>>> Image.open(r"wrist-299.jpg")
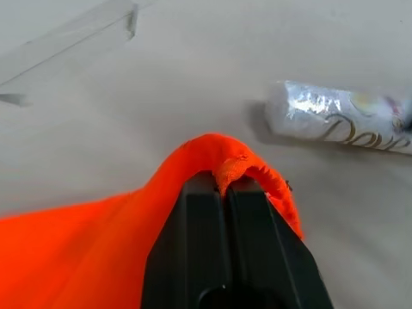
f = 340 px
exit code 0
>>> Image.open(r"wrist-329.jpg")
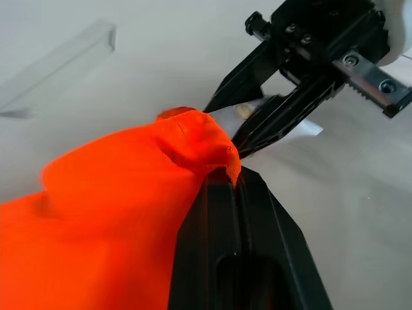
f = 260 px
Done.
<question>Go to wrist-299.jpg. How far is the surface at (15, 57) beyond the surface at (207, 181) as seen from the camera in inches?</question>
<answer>6.5</answer>
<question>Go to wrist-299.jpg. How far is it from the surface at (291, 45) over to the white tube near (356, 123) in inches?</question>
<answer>4.6</answer>
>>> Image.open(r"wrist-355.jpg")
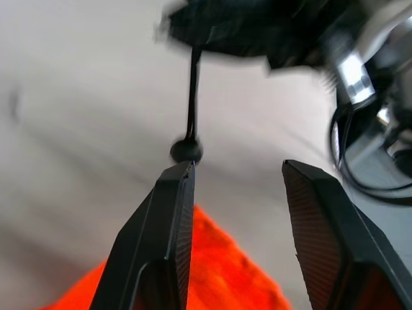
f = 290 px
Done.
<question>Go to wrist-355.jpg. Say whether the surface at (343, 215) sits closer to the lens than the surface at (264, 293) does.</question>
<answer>yes</answer>
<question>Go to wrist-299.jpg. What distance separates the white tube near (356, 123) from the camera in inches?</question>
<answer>9.5</answer>
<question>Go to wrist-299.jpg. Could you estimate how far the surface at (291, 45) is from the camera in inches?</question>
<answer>12.6</answer>
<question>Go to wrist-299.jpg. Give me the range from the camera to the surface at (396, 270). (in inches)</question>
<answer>8.0</answer>
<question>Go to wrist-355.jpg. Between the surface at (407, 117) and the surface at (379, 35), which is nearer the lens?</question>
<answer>surface at (379, 35)</answer>
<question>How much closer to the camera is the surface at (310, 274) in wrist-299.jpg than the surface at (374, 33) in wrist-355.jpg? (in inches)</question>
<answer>2.8</answer>
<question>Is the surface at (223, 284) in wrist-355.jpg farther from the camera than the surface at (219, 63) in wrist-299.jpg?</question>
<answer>no</answer>
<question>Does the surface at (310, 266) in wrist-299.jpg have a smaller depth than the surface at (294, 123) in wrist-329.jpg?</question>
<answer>yes</answer>
